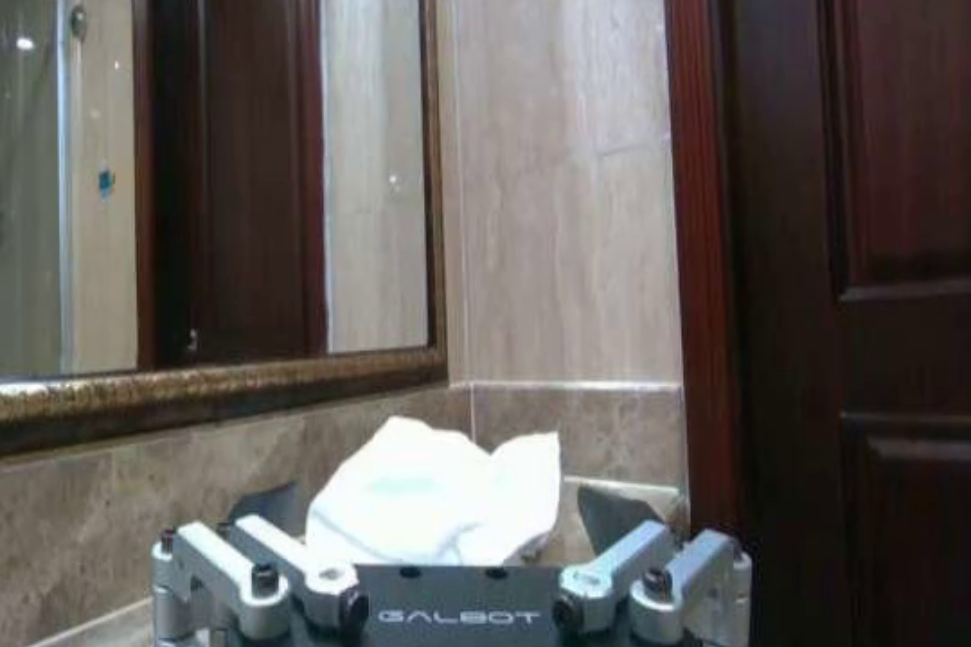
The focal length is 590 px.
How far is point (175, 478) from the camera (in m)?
0.623
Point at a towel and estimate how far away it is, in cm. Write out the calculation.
Position in the image: (421, 496)
Endpoints: (326, 485), (559, 505)
Span in pixels = √((559 − 326)² + (505 − 485)²) = 234 px
True span ≈ 25.1 cm
Distance = focal length × true span / span in pixels = 590 × 25.1 / 234 = 63.3 cm
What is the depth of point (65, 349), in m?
2.070
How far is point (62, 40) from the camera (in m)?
2.129
